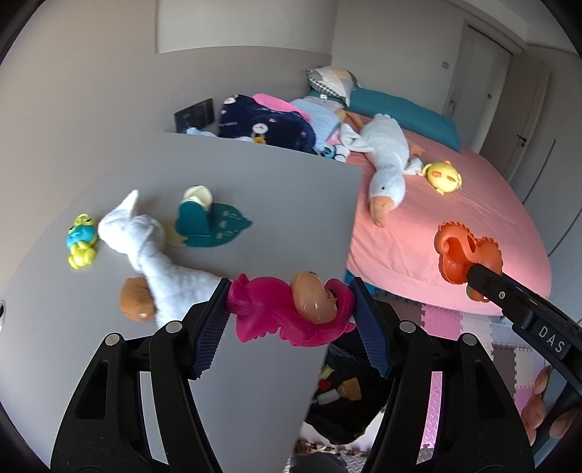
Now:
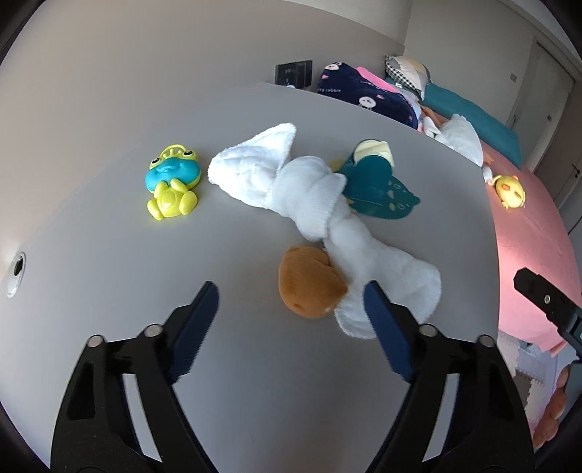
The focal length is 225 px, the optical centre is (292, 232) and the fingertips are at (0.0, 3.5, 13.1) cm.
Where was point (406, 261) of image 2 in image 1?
[204, 279]
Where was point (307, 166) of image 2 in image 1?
[131, 226]
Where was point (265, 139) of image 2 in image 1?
[126, 204]
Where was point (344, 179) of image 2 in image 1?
[151, 229]
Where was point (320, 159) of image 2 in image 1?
[141, 218]
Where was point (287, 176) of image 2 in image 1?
[125, 233]
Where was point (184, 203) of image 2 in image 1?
[87, 256]
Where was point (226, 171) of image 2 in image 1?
[105, 232]
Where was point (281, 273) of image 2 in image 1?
[120, 294]
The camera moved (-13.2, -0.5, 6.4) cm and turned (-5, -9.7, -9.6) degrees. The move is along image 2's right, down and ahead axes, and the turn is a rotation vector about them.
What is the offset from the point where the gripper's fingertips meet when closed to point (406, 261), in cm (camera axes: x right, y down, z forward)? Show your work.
Same point in image 1: (204, 279)
Lens distortion: too large to triangulate
Estimated depth ≈ 14.0 cm
Right of the camera ≈ 7.9 cm
Down from the camera ≈ 2.0 cm
From the fingertips = (right, down, depth) - fingertips = (7.9, 2.0, 14.0) - (0.0, 3.5, 13.1) = (7.9, -1.5, 0.9) cm
Would closing now pinch that exact spot? no
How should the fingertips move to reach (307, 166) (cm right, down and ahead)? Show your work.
Same point in image 1: (131, 226)
Lens distortion: too large to triangulate
Estimated depth ≈ 13.9 cm
Right of the camera = (x - centre x) · depth / focal length = (307 - 292) · 13.9 / 225 = 0.9 cm
Down from the camera = (y - centre y) · depth / focal length = (166 - 232) · 13.9 / 225 = -4.1 cm
From the fingertips = (right, down, depth) - fingertips = (0.9, -4.1, 13.9) - (0.0, 3.5, 13.1) = (0.9, -7.6, 0.8) cm
Would closing now pinch that exact spot? no
